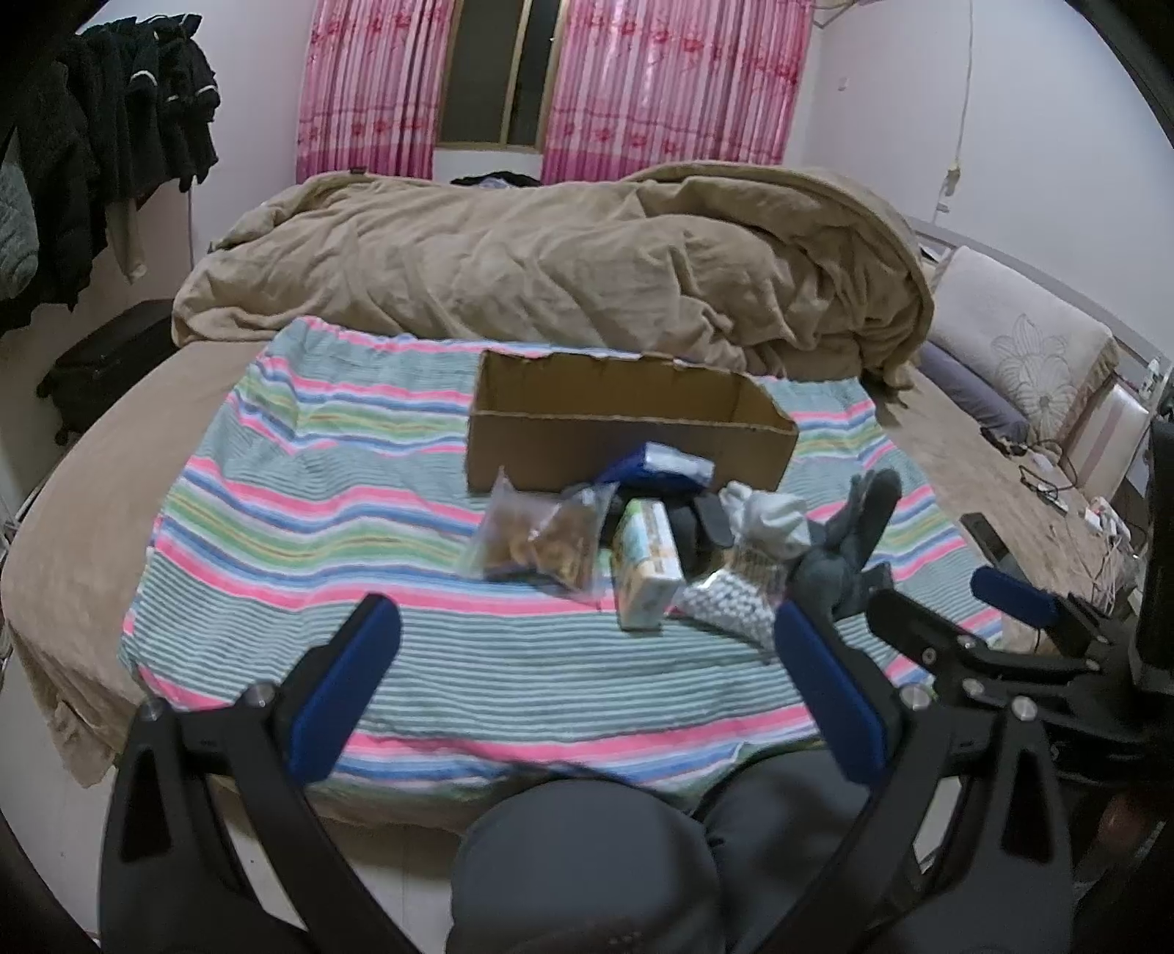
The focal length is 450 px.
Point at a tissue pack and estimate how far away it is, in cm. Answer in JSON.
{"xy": [646, 569], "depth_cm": 22.7}
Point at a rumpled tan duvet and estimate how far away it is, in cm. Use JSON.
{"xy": [588, 249], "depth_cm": 53.4}
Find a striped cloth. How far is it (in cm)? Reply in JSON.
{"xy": [367, 513], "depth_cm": 28.3}
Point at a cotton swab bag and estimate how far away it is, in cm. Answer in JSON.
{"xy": [727, 599], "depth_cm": 25.4}
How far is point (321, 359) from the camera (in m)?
0.42
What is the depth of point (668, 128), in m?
2.12
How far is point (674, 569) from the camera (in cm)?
23.1
